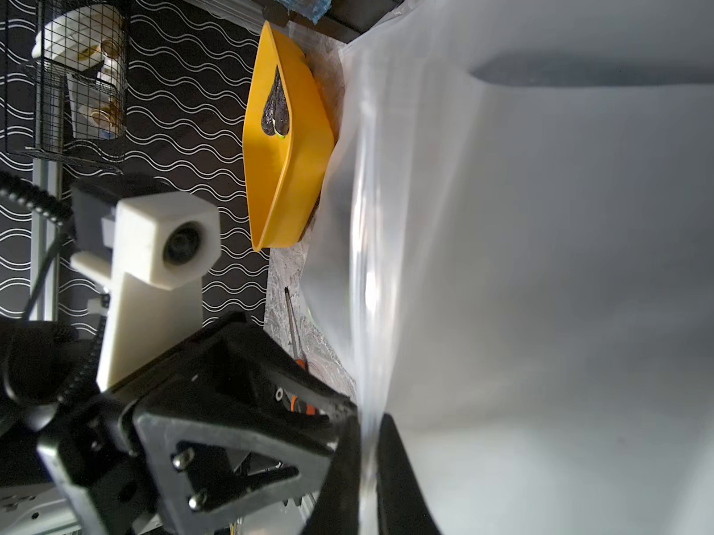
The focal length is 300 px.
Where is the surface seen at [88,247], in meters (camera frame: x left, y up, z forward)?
(0.117, 0.008, 0.137)

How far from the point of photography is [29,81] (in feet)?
1.717

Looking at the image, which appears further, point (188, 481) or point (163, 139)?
point (163, 139)

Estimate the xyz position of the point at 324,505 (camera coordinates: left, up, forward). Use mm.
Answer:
(6, -46, 63)

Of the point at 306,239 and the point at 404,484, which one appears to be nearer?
the point at 404,484

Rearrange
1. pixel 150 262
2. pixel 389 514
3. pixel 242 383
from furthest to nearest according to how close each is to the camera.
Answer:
pixel 242 383
pixel 150 262
pixel 389 514

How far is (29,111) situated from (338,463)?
2.516 ft

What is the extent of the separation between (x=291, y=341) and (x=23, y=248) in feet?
1.618

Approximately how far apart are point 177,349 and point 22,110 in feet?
2.162

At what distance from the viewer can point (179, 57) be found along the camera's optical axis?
24.92 inches

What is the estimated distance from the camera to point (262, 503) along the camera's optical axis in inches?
5.39

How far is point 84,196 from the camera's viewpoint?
0.419 feet

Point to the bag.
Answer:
(605, 277)

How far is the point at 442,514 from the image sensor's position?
207 mm

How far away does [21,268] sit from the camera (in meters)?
0.558

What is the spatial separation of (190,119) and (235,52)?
0.587 feet

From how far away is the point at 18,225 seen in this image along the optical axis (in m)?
0.549

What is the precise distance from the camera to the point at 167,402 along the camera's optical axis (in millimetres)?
130
